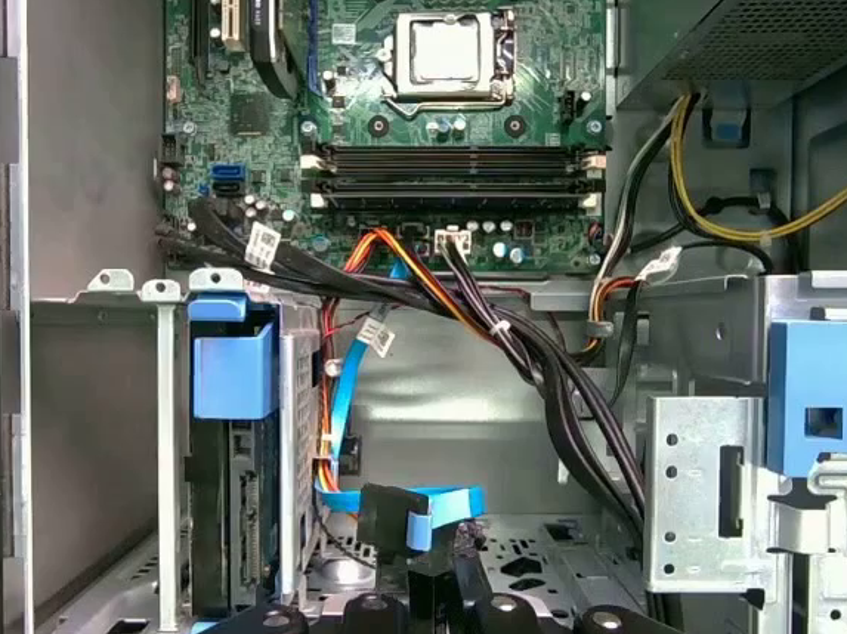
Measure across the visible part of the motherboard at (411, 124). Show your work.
True size ≈ 24.3 cm
Endpoints: (166, 124), (605, 124)
Size in pixels = 605 - 166 = 439 px
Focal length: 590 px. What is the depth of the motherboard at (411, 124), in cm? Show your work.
Distance from the camera = focal length * true size / size in pixels = 590 * 24.3 / 439 = 32.7 cm
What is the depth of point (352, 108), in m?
0.323
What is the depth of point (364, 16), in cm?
32.2
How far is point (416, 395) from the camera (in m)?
0.343
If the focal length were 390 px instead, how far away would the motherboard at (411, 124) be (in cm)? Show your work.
Distance from the camera = focal length * true size / size in pixels = 390 * 24.3 / 439 = 21.6 cm
